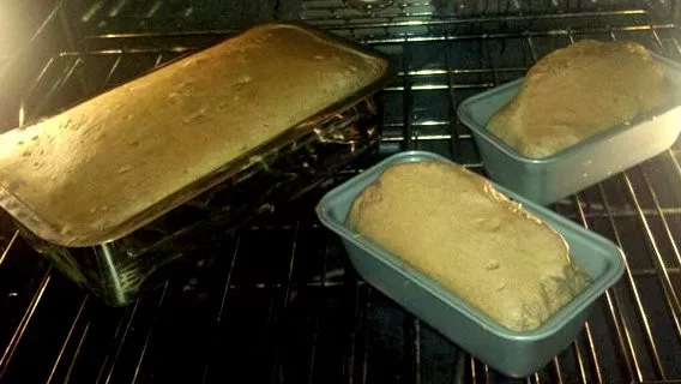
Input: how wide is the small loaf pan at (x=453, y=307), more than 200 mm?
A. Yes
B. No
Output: B
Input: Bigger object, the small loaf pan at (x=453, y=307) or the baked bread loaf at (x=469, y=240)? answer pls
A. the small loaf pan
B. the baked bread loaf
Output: A
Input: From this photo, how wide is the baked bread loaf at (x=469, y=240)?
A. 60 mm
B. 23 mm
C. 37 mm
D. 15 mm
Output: A
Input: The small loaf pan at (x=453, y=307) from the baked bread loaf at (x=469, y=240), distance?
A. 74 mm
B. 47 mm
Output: B
